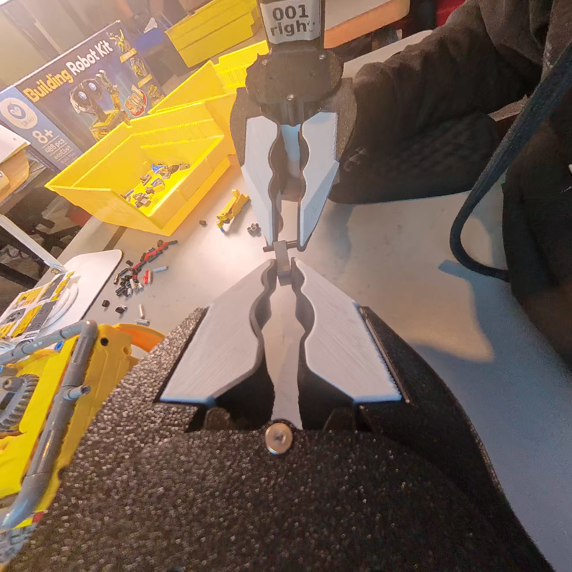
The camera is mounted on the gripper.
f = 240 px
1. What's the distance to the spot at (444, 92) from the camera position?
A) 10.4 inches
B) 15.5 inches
A)
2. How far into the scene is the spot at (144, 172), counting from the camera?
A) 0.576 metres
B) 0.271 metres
A)
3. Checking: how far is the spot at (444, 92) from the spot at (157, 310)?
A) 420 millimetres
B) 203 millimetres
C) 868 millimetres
A)
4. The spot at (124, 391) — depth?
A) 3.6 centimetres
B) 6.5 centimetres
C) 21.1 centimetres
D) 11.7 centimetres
B)
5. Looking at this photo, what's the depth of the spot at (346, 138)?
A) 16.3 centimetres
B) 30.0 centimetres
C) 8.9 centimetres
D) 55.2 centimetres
A)
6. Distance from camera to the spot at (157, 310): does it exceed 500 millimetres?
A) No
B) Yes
A)
